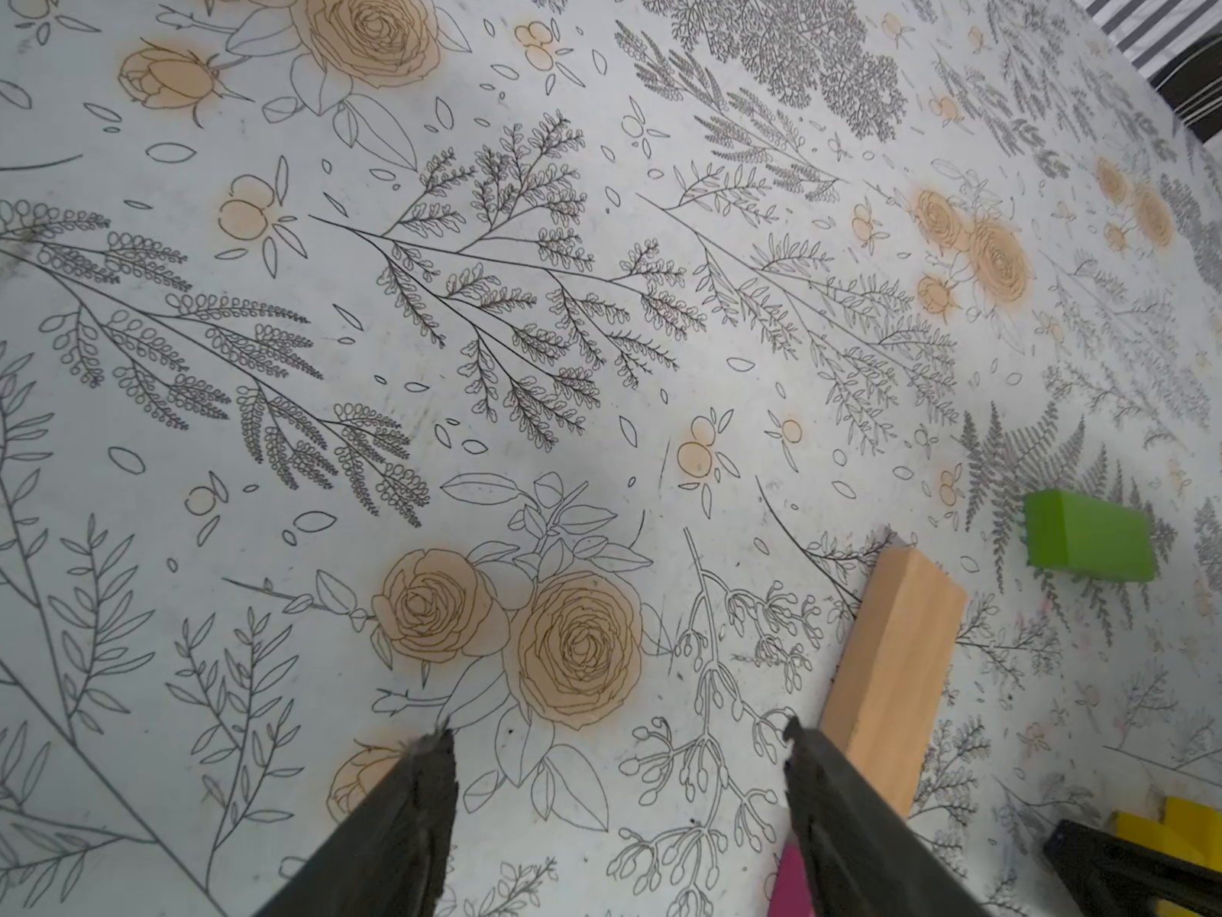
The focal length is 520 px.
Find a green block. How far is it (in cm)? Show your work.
Pixel: (1087, 536)
Opposite edges: (1082, 574), (1097, 499)
Size in the image = √((1097 − 1082)² + (574 − 499)²) = 76 px
Real size ≈ 3.3 cm
Depth = focal length × real size ÷ size in the image = 520 × 3.3 ÷ 76 = 22.6 cm
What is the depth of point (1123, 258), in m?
0.300
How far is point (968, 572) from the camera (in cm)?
20.5
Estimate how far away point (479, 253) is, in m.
0.150
